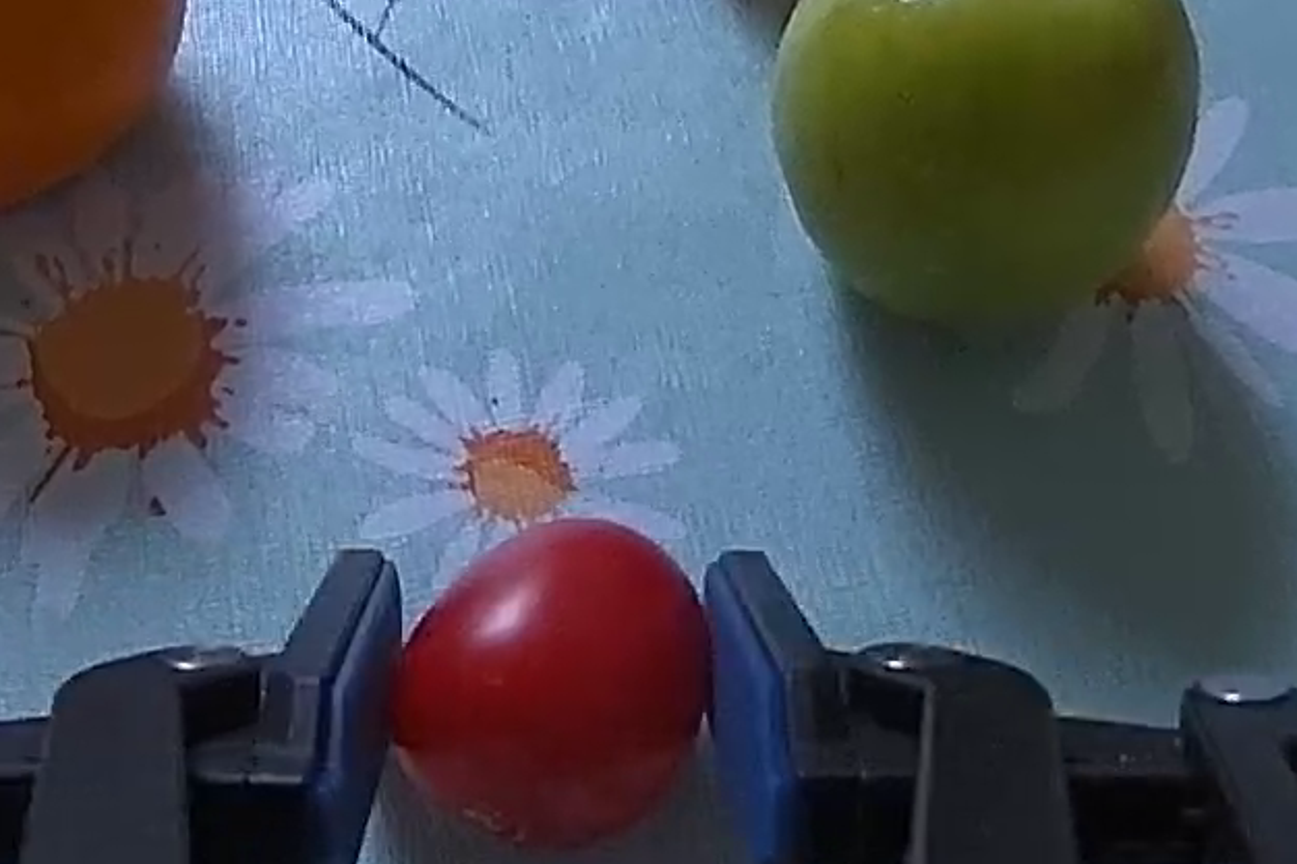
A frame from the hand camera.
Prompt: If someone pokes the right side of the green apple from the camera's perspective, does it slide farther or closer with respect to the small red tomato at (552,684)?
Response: closer

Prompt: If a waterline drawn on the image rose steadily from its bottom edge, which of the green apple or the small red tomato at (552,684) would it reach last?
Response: the green apple

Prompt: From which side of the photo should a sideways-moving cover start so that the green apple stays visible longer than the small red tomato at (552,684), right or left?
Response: left

